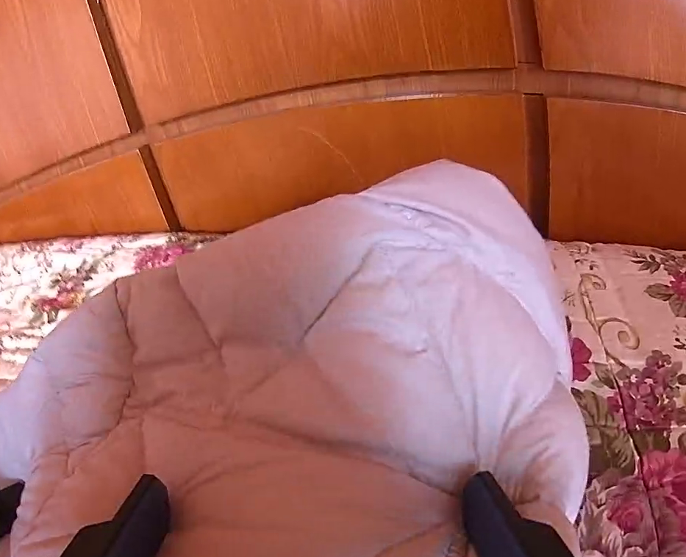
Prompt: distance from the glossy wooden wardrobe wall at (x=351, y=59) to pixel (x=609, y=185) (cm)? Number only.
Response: 25.0

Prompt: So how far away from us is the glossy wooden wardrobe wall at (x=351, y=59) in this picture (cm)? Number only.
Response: 37.4

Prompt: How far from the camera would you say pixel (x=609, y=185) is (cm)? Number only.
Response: 35.6

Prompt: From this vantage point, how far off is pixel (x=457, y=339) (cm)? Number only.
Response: 13.1

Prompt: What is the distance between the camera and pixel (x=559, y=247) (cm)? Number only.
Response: 34.4

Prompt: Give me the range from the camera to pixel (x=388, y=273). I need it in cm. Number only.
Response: 14.4

